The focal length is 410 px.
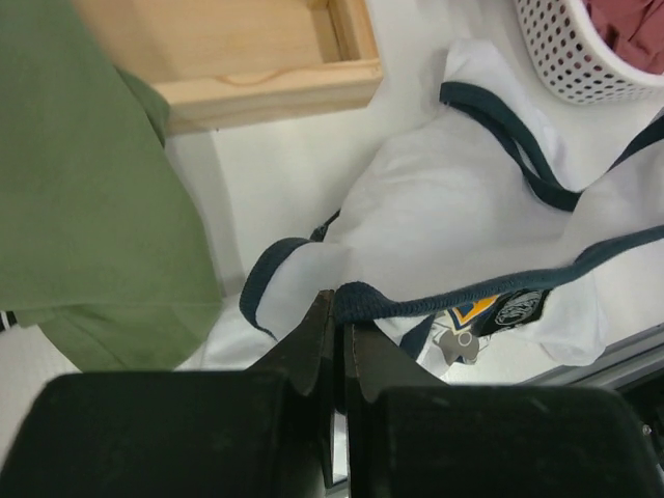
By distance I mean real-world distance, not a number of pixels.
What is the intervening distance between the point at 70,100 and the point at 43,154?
0.115 ft

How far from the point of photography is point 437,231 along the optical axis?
270mm

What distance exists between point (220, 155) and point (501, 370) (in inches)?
11.97

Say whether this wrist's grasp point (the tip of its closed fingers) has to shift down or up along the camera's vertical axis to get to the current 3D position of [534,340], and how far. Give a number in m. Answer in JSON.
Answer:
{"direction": "down", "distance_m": 0.056}

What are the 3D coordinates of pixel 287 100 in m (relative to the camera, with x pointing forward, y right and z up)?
(0.311, -0.038, 0.115)

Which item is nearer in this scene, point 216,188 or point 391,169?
point 391,169

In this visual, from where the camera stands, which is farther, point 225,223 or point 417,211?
point 225,223

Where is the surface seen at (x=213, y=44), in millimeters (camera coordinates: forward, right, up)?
(336, -104, 172)

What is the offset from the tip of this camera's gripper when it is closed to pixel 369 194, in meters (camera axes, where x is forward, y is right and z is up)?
(0.133, 0.022, 0.057)

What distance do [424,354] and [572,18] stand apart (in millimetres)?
286

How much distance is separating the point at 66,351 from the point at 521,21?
486 mm

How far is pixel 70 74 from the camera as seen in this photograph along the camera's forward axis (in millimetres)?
234

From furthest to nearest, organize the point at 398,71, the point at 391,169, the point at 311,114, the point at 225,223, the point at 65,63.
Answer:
the point at 398,71 > the point at 311,114 > the point at 225,223 > the point at 391,169 > the point at 65,63

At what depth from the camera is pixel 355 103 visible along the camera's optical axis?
13.62 inches

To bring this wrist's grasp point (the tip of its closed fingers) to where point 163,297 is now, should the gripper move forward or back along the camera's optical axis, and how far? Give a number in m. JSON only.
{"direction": "forward", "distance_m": 0.117}

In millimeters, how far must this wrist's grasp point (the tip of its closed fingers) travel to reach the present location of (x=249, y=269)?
189

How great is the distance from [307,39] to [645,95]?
0.333 metres

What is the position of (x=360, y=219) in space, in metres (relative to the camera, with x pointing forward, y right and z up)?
(0.261, 0.015, 0.019)

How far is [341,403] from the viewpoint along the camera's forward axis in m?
0.098

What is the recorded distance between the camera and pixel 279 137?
0.342 meters

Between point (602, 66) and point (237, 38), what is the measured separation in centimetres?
30.2

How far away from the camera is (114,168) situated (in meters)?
0.244

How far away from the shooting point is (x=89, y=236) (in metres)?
0.244

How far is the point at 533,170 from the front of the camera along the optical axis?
0.352 m

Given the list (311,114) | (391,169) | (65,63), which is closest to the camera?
(65,63)

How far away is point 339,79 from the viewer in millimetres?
303

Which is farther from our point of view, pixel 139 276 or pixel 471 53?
pixel 471 53
